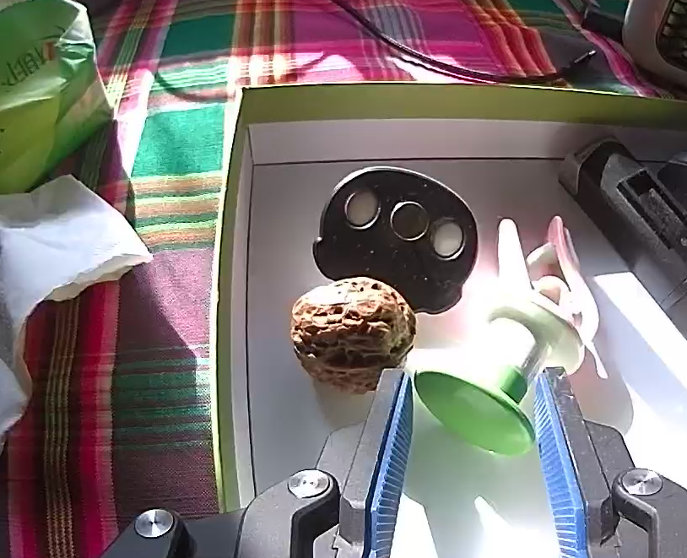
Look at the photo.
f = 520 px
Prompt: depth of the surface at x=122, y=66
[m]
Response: 0.220 m

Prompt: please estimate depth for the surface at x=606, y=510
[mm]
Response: 67 mm

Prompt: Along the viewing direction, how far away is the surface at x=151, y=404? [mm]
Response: 138 mm

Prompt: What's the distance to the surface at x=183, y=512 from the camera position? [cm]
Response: 12.2 cm

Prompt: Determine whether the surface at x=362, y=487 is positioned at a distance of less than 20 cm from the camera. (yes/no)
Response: yes

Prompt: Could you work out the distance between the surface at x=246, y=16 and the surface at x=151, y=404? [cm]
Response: 19.6 cm

